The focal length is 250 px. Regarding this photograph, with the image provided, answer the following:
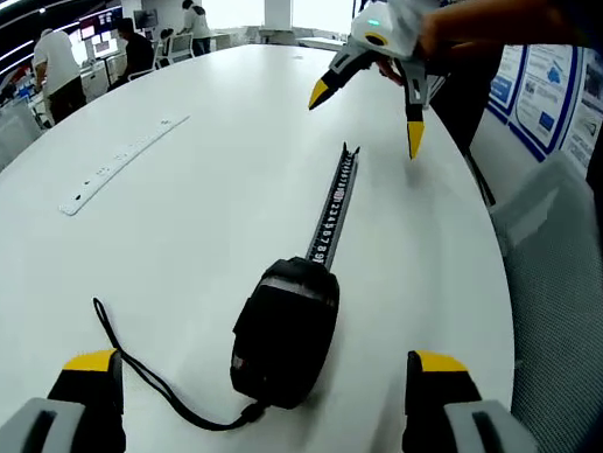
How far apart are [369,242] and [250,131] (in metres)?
0.27

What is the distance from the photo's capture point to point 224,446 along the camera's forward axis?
0.11 m

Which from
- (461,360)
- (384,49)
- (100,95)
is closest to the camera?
(461,360)

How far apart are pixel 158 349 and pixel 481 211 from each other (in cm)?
46.3

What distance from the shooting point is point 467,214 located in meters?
0.31

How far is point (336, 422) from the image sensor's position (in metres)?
0.13

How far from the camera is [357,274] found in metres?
0.22

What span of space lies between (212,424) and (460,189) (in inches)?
17.89

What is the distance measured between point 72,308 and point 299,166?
321 millimetres

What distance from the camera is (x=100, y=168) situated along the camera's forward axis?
290 mm

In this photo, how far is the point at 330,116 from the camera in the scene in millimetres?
474

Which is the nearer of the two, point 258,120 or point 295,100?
point 258,120

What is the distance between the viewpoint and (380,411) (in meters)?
0.14

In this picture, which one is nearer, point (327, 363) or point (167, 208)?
point (327, 363)

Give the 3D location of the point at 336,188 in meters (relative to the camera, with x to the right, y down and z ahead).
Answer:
(0.042, -0.045, 0.285)

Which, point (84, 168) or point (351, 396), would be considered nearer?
point (351, 396)

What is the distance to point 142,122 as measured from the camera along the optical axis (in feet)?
1.33

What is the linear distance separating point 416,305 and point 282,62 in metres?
1.08

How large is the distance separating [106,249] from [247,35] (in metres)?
5.61

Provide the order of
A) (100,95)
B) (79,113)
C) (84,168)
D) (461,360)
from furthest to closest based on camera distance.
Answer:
(100,95), (79,113), (84,168), (461,360)

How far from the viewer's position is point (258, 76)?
682mm

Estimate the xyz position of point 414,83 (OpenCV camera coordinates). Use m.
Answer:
(0.150, -0.183, 0.251)

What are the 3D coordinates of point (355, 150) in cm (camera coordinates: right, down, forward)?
(8.9, -12.4, 38.0)
